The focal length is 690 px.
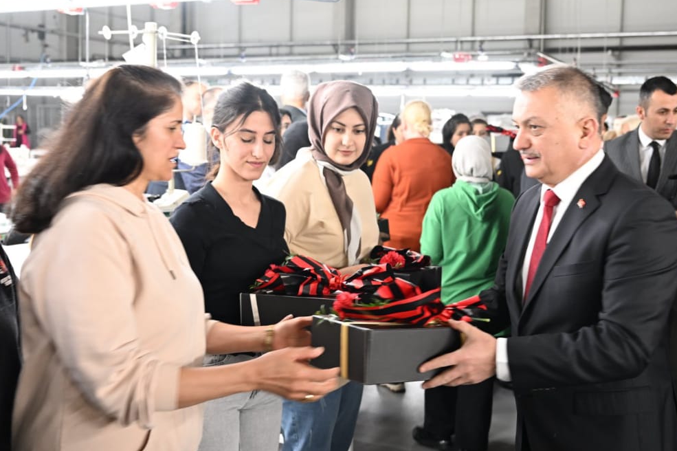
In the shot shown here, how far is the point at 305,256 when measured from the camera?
2.13 metres

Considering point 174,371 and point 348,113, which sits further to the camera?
point 348,113

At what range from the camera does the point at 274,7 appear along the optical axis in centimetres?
1378

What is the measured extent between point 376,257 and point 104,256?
1.18m

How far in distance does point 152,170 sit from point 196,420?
0.52 m

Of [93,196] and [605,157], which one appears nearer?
[93,196]

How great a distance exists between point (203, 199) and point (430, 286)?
2.16 ft

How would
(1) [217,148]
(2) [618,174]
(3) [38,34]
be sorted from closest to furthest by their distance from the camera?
(2) [618,174] → (1) [217,148] → (3) [38,34]

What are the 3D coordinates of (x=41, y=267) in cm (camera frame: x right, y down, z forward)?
(-50, 7, 121)

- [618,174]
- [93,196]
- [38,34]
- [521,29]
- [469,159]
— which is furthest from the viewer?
[38,34]

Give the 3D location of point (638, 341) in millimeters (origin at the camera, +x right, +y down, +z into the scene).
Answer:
(628, 242, 1427)

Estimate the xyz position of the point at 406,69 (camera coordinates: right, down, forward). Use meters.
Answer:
(0.63, -1.44, 6.28)

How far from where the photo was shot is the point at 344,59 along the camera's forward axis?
273 inches

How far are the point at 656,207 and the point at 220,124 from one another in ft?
3.78

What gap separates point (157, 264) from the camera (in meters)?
1.32

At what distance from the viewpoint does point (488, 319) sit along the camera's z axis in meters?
1.78

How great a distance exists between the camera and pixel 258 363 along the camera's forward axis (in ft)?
4.32

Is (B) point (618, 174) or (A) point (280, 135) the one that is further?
(A) point (280, 135)

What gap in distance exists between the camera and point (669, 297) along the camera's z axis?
58.2 inches

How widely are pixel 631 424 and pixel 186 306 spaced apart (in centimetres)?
99

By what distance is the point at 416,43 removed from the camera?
1227cm

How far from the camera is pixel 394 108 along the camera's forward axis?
531 inches

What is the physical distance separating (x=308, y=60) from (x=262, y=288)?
6891 mm
